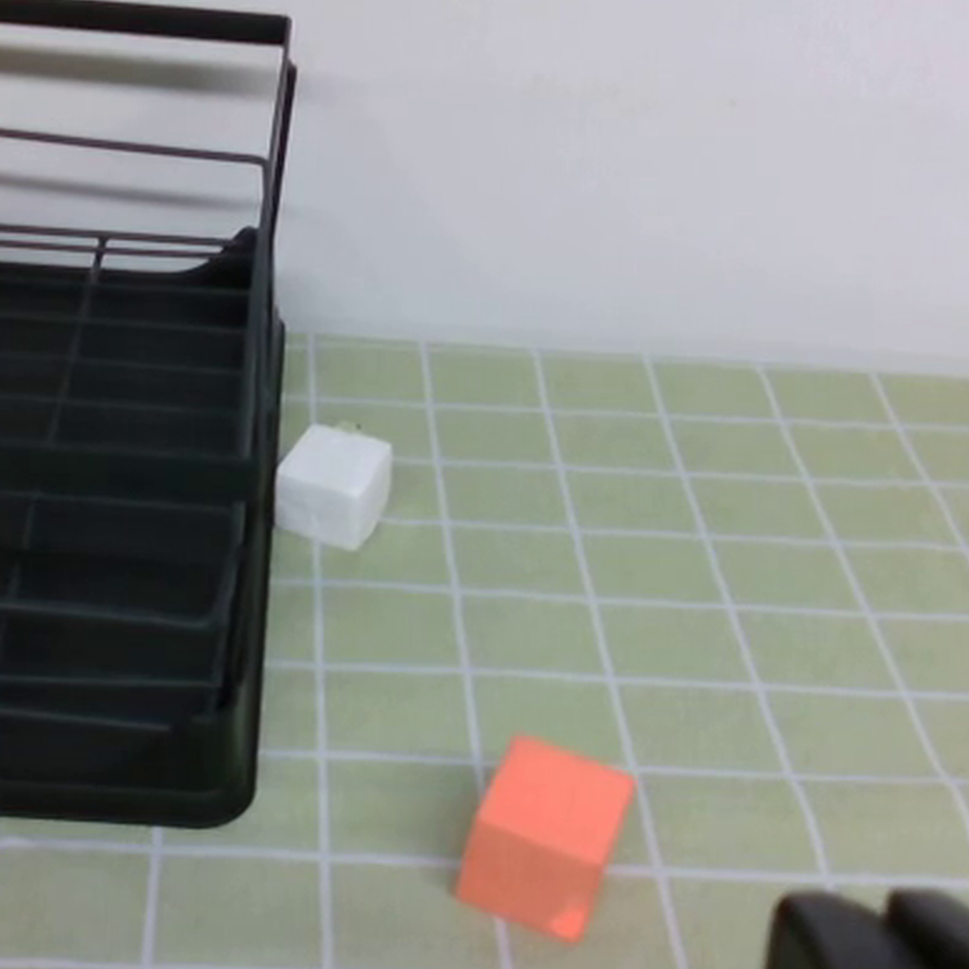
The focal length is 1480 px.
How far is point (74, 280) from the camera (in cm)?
62.5
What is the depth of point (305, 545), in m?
0.54
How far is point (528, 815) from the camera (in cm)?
40.8
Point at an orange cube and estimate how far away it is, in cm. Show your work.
Position in the image: (545, 832)
Endpoints: (512, 921), (572, 754)
Size in pixels = √((572 - 512)² + (921 - 754)²) = 177 px
Actual size ≈ 5.0 cm
Depth = focal length × actual size / size in pixels = 1480 × 5.0 / 177 = 41.8 cm
